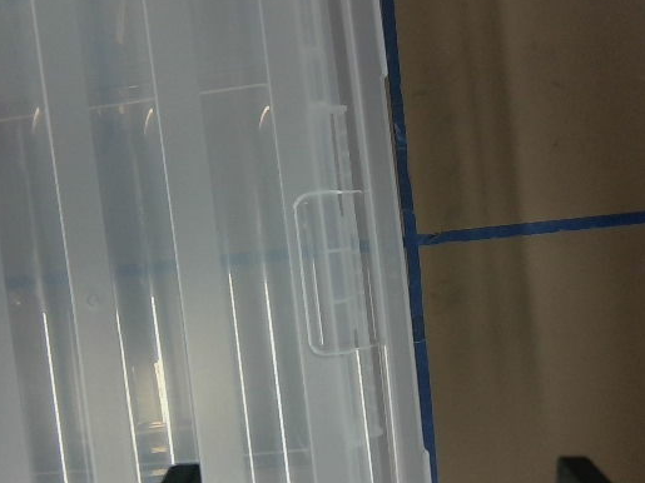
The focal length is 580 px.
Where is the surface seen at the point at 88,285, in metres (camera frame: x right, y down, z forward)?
(-0.179, 0.034, 0.447)

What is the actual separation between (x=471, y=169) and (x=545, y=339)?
15.4 centimetres

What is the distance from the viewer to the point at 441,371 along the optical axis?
0.48 m

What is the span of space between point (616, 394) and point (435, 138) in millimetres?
261

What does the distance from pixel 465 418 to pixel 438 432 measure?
0.082 ft

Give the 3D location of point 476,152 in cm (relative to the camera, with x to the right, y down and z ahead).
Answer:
(12.6, -7.3, 47.9)

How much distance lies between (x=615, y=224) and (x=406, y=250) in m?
0.17

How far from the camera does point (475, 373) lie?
1.580 ft

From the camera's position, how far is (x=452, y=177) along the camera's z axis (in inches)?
18.92

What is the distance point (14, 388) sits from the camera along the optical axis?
17.84 inches

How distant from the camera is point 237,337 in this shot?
1.445ft

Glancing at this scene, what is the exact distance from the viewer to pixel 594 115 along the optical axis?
1.550ft

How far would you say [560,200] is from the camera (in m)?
0.47

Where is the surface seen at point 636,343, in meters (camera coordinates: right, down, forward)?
(0.259, 0.084, 0.472)

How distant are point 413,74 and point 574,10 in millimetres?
137

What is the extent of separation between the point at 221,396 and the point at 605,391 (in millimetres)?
314

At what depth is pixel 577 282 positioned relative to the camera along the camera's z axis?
475 mm

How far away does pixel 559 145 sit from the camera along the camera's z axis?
47.5 centimetres
